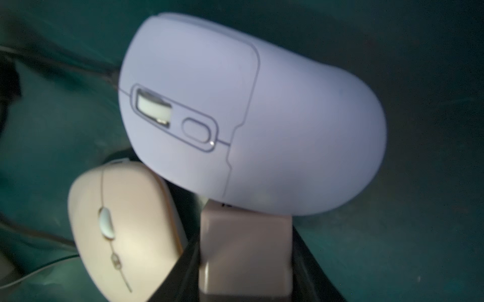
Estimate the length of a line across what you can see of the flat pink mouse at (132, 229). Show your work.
True size ≈ 5.5 cm
Edges: (78, 251), (177, 212)
Size in the image = sqrt((177 - 78)^2 + (251 - 212)^2) = 106 px
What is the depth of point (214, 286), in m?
0.069
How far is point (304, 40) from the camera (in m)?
0.072
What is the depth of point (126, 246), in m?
0.082
